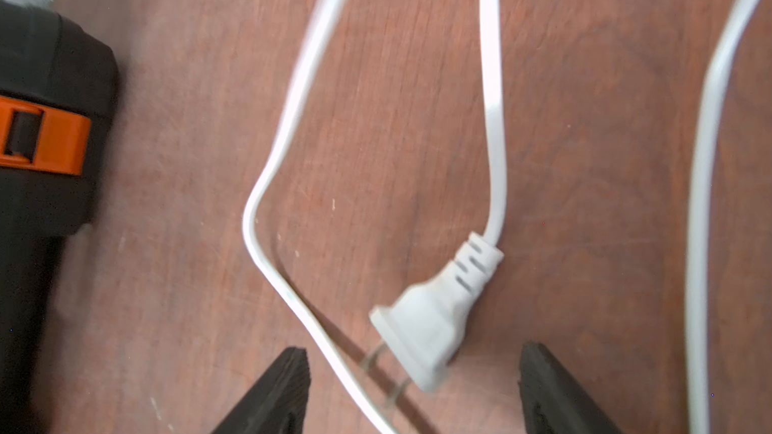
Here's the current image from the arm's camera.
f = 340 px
**Where along the depth axis is the small white plug at x=420, y=327, counting from the camera (meters)?**
0.11 m

